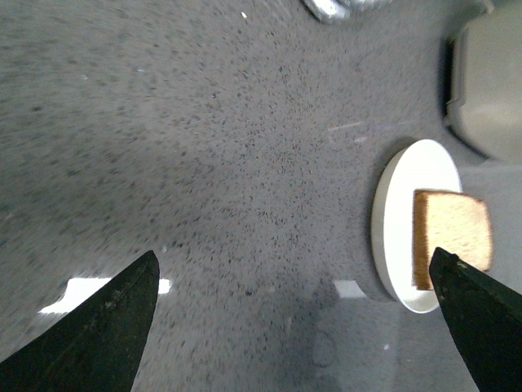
remaining gripper advance to the bread at (450, 220):
0.215 meters.
the bread at (450, 220) side relative to gripper (left/right):
Right.
